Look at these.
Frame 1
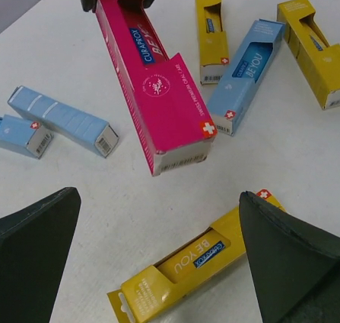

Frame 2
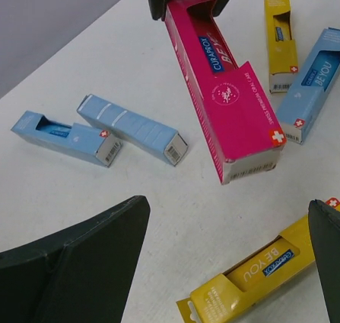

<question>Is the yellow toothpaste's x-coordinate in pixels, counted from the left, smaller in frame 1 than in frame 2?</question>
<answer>yes</answer>
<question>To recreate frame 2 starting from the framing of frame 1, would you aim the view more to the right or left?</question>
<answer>left</answer>
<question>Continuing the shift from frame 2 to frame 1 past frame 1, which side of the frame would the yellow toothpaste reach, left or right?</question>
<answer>left</answer>
